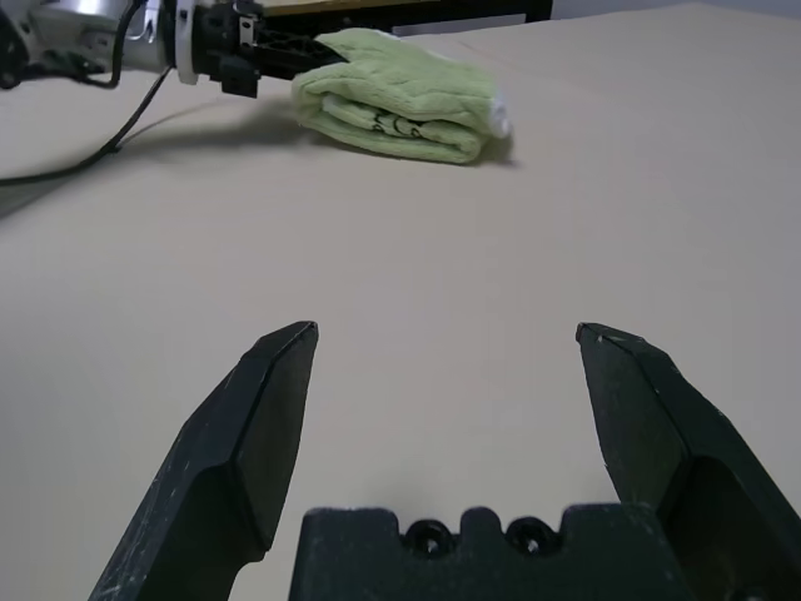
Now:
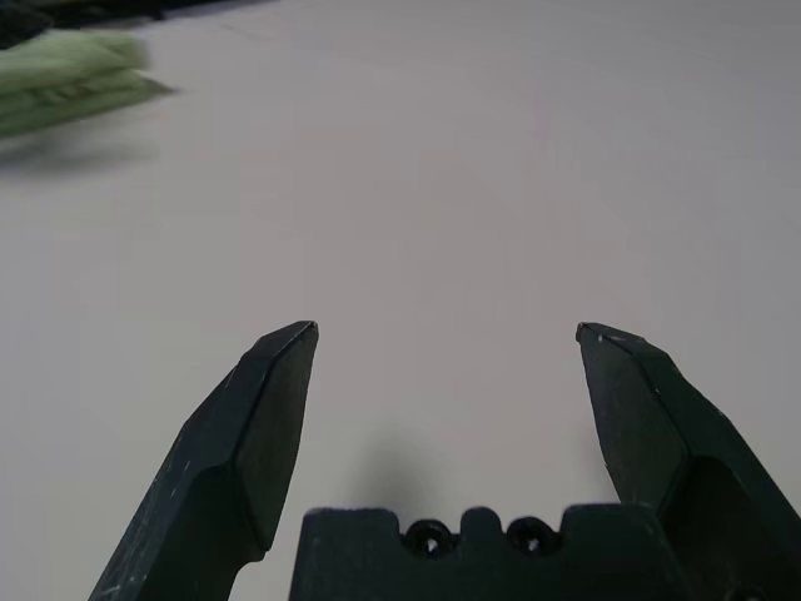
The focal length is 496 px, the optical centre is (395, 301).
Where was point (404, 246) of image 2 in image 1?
[609, 260]
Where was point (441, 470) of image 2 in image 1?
hidden
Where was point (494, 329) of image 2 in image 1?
[697, 363]
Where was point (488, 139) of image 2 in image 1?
[716, 171]
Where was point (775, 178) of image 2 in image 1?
out of view
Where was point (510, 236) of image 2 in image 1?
[728, 273]
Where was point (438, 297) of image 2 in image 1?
[639, 317]
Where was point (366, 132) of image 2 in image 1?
[581, 144]
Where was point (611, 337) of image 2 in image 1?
on the gripper
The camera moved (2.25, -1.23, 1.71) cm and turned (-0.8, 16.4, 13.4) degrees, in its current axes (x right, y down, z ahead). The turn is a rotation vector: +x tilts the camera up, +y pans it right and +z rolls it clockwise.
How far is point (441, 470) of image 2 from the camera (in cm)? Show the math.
Match in image 1: hidden, so can't triangulate
Estimated depth ≈ 16.4 cm
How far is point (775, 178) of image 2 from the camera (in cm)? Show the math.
Match in image 1: out of view, so can't triangulate
Estimated depth ≈ 33.1 cm
